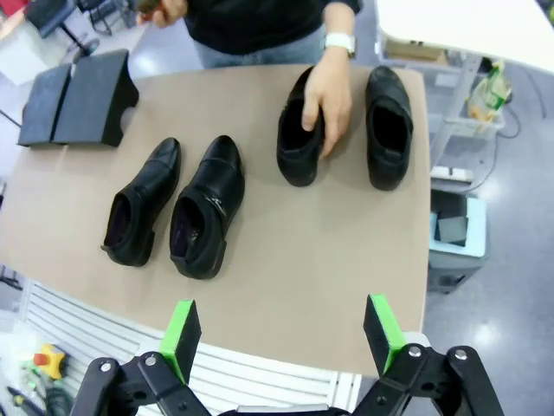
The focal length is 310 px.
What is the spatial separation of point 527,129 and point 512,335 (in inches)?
46.34

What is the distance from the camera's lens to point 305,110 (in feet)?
1.535

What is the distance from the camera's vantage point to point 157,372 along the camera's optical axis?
8.7cm

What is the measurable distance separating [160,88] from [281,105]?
0.336m

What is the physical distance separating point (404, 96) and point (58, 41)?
370.0 centimetres

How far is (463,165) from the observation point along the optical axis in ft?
4.626

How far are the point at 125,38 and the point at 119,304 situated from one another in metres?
2.885

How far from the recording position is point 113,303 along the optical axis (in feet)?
1.819

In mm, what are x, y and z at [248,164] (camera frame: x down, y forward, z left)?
(-96, 591, 57)

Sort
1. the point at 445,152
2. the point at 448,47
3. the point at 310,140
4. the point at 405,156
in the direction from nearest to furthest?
1. the point at 405,156
2. the point at 310,140
3. the point at 448,47
4. the point at 445,152

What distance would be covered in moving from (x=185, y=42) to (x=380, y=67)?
213.1 cm

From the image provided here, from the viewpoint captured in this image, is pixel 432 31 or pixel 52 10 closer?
pixel 432 31

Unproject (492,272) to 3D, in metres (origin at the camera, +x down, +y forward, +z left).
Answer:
(0.273, 1.221, -1.010)

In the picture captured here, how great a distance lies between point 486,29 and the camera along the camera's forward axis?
0.613 meters

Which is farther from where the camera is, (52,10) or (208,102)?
(52,10)

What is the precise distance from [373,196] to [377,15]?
0.516 m

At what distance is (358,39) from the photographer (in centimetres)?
174.9

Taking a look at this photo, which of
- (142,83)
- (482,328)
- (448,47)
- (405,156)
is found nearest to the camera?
(405,156)

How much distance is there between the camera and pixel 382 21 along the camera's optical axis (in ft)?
2.179

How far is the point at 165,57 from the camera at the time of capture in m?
2.145

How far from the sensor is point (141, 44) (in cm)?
230.4

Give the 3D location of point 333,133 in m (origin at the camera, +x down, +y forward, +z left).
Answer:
(-0.133, 0.496, -0.090)
